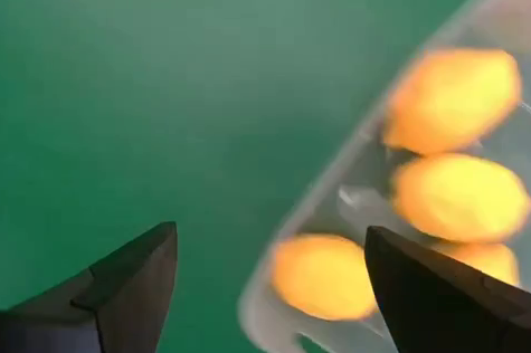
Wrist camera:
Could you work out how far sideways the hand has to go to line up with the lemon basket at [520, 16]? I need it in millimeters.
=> For the lemon basket at [520, 16]: 149 millimeters right.
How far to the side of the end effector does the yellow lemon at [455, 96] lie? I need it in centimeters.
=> 8.9 centimeters right, approximately.
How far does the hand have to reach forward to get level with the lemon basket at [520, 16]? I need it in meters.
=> 0.130 meters forward.
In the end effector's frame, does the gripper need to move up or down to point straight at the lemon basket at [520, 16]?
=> It's up in the gripper's frame.
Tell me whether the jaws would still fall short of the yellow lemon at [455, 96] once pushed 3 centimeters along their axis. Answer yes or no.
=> Yes
